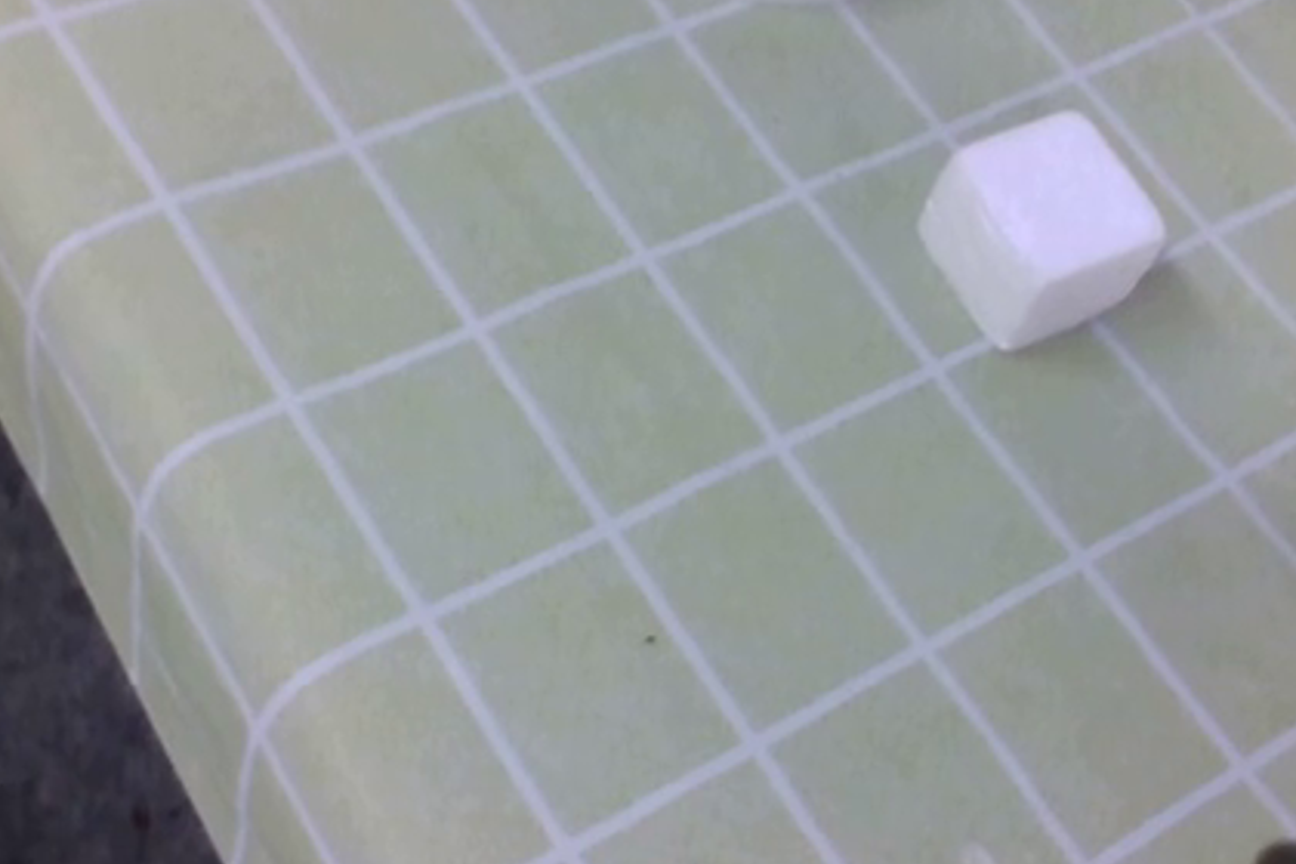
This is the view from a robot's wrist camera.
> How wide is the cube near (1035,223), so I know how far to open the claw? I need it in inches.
Approximately 1.6in
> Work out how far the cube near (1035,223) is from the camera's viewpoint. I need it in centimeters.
Approximately 37.2cm
